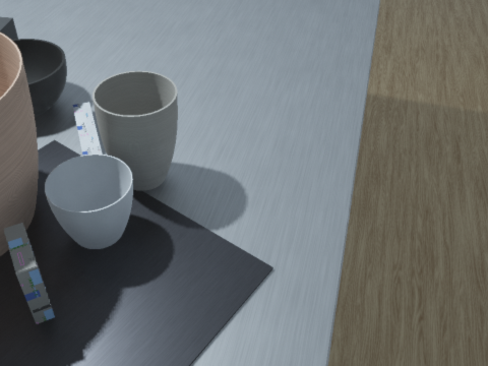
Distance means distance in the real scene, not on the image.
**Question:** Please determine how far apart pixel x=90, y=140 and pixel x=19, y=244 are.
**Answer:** ~24 centimeters

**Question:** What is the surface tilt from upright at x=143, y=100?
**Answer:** ~3 degrees

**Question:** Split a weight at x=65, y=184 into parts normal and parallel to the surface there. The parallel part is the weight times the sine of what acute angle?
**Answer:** ~81 degrees

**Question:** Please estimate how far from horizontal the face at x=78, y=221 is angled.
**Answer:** ~85 degrees

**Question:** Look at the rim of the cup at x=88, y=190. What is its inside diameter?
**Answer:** ~8 centimeters

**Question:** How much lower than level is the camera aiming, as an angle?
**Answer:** ~42 degrees

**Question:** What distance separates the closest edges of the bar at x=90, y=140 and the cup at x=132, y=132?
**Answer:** ~2 centimeters

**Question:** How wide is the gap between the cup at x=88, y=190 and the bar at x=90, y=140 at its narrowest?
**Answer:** ~7 centimeters

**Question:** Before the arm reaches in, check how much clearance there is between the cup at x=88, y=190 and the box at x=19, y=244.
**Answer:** ~3 centimeters

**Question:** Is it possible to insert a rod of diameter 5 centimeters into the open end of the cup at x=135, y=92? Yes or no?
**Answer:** Yes

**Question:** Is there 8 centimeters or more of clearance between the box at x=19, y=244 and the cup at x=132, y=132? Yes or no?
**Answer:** Yes

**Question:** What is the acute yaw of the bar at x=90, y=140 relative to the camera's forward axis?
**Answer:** ~23 degrees

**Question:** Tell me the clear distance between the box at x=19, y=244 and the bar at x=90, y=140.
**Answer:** ~16 centimeters

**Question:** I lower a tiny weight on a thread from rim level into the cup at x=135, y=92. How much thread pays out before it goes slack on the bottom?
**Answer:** ~11 centimeters

